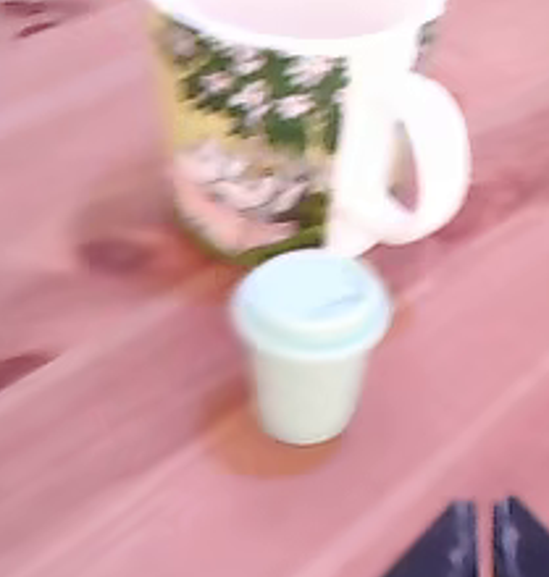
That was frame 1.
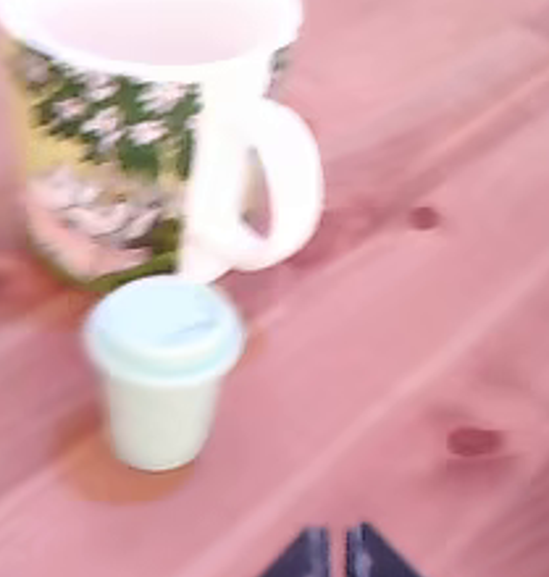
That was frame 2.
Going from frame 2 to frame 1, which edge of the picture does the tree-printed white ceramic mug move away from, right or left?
left

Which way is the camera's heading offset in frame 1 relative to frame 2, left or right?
left

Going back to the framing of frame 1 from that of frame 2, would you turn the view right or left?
left

